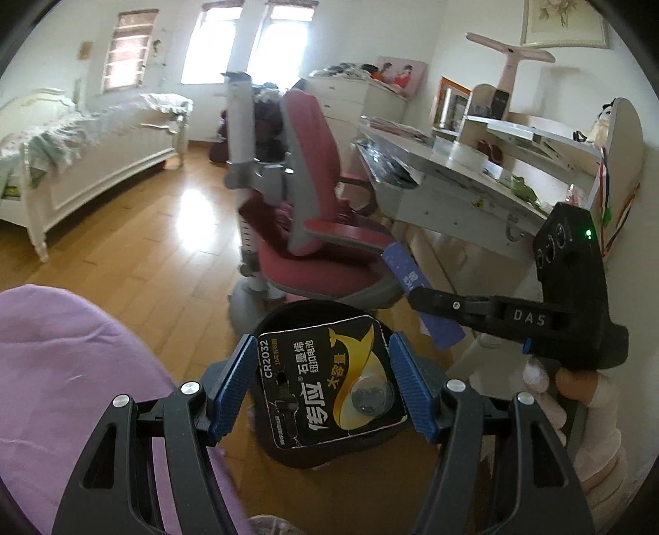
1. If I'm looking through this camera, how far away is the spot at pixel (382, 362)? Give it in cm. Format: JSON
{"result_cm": 10.8}
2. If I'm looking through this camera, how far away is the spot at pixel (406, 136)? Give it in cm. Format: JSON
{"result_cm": 98.3}
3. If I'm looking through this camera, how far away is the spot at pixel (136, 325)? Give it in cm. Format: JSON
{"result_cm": 78.8}
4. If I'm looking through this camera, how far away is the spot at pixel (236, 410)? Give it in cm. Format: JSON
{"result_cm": 7.9}
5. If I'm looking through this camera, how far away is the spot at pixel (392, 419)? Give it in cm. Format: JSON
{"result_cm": 9.4}
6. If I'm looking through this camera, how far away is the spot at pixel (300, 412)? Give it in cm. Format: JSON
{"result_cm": 9.9}
